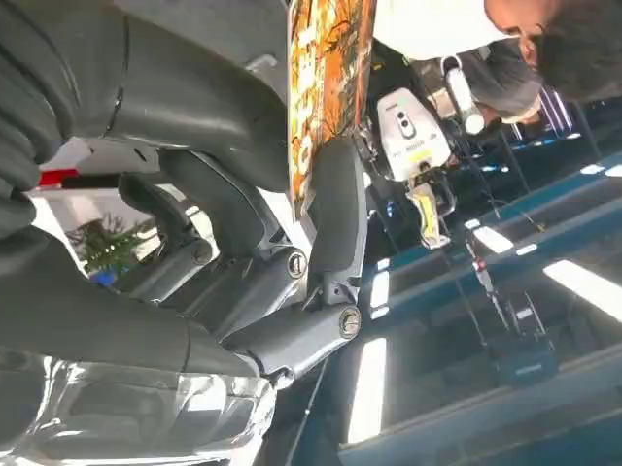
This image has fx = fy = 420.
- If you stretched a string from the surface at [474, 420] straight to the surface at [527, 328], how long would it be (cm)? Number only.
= 57.9
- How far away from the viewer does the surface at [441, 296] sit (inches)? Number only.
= 166.2
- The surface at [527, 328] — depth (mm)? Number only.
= 1875
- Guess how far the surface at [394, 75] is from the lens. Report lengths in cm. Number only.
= 195.6
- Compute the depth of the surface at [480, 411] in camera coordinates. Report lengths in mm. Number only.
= 2071
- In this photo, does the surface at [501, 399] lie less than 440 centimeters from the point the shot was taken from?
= Yep
